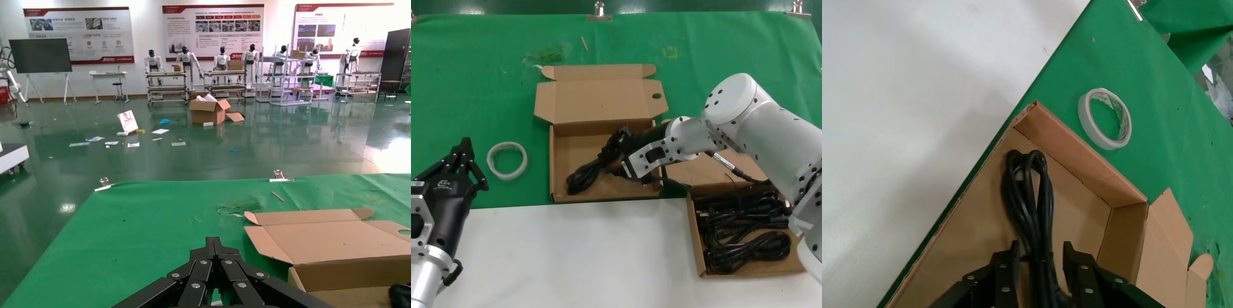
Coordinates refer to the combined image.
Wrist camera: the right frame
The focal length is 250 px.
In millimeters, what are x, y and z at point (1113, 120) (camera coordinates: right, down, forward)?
(129, -53, 382)

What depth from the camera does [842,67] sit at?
0.670ft

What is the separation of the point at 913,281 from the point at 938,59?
20.3 cm

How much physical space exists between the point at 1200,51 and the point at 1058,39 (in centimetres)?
107.2

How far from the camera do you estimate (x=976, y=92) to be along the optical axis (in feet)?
0.871

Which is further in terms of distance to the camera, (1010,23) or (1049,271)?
(1010,23)

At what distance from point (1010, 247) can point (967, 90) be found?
0.535 feet

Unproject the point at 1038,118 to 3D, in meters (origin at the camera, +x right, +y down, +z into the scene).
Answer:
(0.010, -0.038, 0.254)

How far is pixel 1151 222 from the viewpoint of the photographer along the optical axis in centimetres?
28.6

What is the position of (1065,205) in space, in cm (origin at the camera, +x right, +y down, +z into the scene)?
(4.2, 5.7, 28.9)

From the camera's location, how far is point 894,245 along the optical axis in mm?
190

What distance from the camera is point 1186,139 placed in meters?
0.491

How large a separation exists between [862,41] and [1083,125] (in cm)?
25.7

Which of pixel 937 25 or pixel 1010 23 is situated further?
pixel 1010 23

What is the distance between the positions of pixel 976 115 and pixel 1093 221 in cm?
18.6

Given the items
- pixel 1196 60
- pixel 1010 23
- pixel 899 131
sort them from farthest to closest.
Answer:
pixel 1196 60 → pixel 1010 23 → pixel 899 131

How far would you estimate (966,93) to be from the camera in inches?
10.20

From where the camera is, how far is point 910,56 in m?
0.237

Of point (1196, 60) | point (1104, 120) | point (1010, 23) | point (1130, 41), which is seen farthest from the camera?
point (1196, 60)

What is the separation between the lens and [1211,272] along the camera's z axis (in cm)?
41.2

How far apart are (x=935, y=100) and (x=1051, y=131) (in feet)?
0.388

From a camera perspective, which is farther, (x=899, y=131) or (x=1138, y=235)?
(x=1138, y=235)

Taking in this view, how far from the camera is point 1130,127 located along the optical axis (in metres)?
0.375
